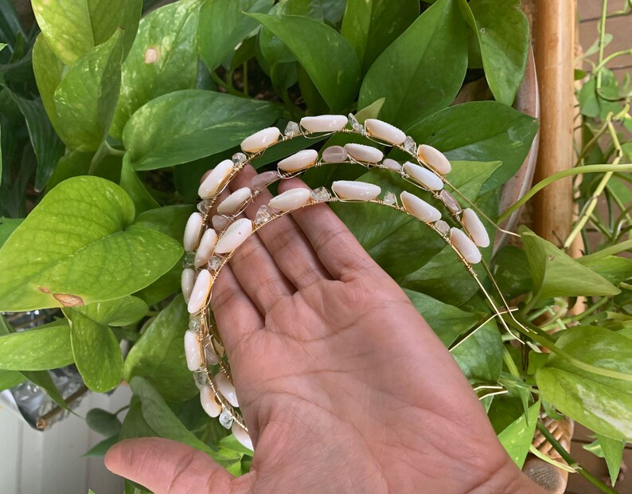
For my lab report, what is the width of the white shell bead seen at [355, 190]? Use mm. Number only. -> 8
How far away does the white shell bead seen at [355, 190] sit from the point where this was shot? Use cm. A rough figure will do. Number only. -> 35
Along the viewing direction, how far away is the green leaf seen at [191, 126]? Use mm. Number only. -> 369
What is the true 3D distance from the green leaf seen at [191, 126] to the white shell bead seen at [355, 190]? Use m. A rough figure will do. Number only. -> 0.09
